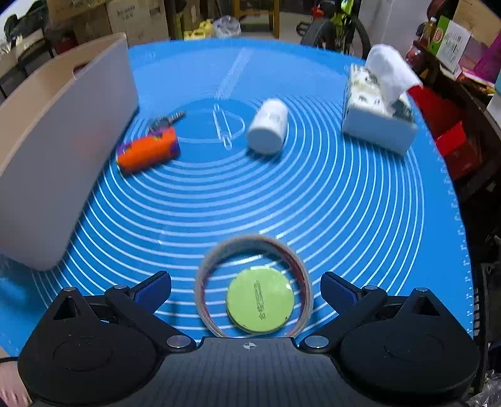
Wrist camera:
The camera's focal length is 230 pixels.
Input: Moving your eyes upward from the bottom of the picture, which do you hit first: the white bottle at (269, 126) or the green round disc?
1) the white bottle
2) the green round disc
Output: 2
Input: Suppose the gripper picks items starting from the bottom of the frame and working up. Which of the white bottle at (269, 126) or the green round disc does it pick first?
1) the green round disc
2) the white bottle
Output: 1
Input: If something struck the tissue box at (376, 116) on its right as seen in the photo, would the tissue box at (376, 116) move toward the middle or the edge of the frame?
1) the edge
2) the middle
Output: 2
